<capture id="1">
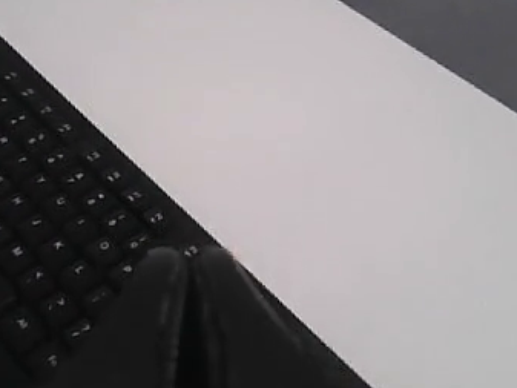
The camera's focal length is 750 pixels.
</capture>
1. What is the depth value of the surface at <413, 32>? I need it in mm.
1197 mm
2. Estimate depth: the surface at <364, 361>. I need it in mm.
427 mm
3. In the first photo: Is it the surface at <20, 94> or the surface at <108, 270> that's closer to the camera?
The surface at <108, 270>
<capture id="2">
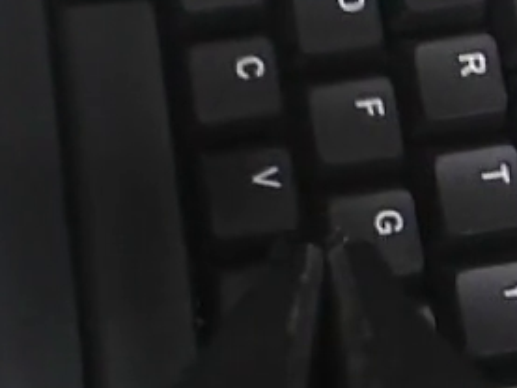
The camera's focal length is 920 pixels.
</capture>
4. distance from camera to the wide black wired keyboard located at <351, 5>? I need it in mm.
153 mm
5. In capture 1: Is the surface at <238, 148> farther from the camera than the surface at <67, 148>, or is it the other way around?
The surface at <238, 148>
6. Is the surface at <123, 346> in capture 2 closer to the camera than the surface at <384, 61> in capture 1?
Yep
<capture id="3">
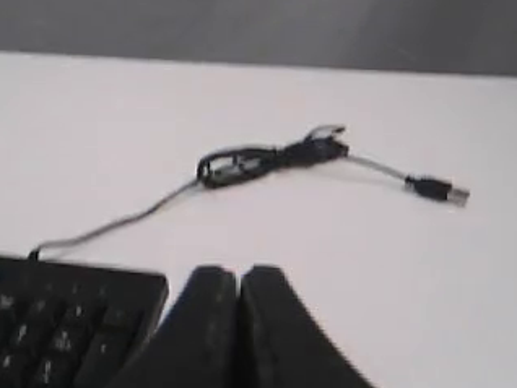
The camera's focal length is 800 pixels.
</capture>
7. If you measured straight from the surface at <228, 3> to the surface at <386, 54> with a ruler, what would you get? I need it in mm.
253 mm
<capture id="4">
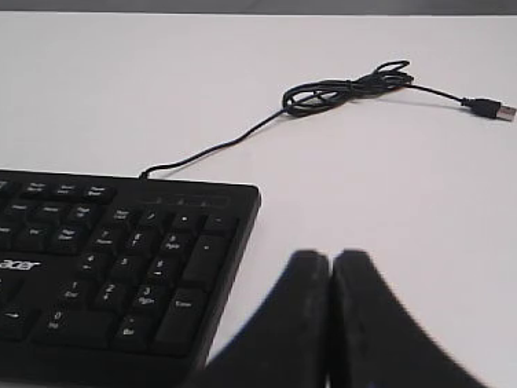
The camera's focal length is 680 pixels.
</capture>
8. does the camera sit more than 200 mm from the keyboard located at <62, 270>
Yep
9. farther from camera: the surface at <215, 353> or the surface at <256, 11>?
The surface at <256, 11>
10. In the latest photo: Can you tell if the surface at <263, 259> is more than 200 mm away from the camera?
Yep
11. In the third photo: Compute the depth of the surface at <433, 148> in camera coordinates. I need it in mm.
595 mm
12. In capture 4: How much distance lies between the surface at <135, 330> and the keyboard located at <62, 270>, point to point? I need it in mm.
64 mm
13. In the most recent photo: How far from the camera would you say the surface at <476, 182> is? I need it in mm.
441 mm
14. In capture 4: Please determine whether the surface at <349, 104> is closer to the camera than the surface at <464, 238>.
Nope
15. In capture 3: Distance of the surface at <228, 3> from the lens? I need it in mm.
1192 mm
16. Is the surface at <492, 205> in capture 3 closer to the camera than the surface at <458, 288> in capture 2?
Nope
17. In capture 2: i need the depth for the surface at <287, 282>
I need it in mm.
104 mm
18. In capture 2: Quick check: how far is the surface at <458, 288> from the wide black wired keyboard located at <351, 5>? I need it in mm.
50 mm
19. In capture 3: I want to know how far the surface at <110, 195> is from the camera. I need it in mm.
522 mm
